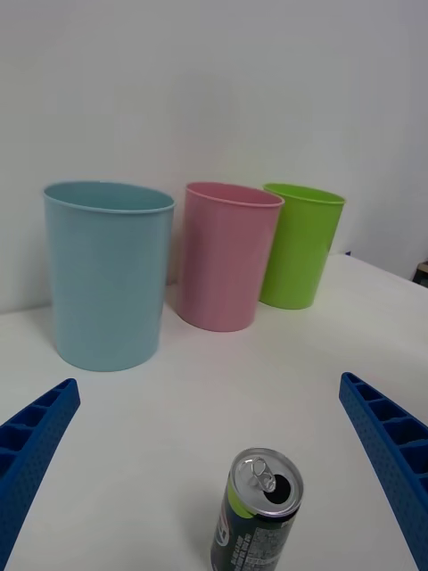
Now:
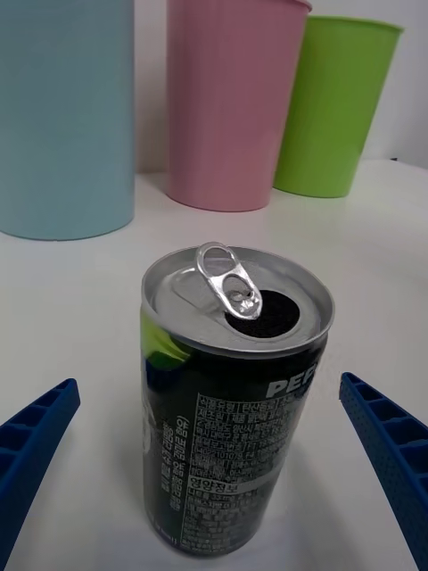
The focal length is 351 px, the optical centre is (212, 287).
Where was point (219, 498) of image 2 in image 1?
[258, 566]
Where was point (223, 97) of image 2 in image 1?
[225, 261]
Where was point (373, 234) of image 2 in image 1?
[331, 349]
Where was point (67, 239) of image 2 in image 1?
[119, 370]
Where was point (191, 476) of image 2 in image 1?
[247, 557]
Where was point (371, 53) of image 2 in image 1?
[325, 218]
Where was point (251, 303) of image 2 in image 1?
[272, 485]
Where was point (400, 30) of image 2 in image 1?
[343, 203]
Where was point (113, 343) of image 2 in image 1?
[173, 464]
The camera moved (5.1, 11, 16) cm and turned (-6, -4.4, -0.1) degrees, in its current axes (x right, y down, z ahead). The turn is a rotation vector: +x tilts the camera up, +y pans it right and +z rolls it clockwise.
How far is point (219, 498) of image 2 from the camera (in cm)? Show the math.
Match in image 1: (258, 566)
Lens distortion: small
With the camera's turn undone = (258, 566) rotated by (6, 4.4, 0.1) degrees = (281, 513)
Parallax in x = 281 − 219 = 62 px
Pixels from centre = 281 − 212 = 69 px
Depth = (focal length × move right − pixels from centre × move ahead) / parallax = (351 × 5.1 − 69 × 16) / 62 = (1790.1 − 1104) / 62 = 686.1 / 62 = 11.1 cm
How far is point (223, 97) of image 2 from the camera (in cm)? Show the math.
Match in image 1: (225, 261)
Lens distortion: small
With the camera's turn undone = (225, 261) rotated by (6, 4.4, 0.1) degrees = (253, 223)
Parallax in y = 223 − 97 = 126 px
Pixels from centre = 223 − 287 = -64 px
Depth = (focal length × move down − pixels from centre × move ahead) / parallax = (351 × 11 − (-64) × 16) / 126 = (3861 − (-1024)) / 126 = 4885 / 126 = 38.8 cm
